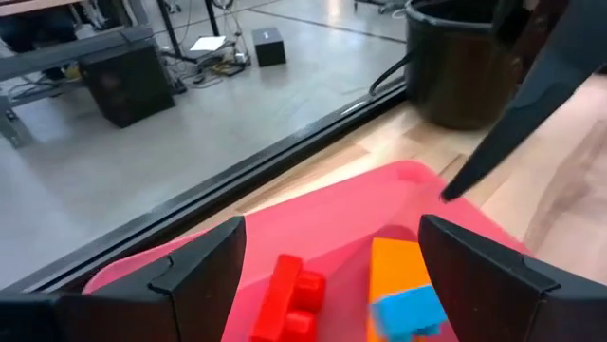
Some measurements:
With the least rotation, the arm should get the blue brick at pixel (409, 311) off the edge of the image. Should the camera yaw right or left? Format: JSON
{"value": "left"}

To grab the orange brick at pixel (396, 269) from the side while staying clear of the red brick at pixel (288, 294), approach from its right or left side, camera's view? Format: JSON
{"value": "right"}

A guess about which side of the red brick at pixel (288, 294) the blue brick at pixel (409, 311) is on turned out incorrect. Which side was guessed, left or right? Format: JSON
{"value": "left"}

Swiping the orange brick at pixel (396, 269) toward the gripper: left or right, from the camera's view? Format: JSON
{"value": "left"}

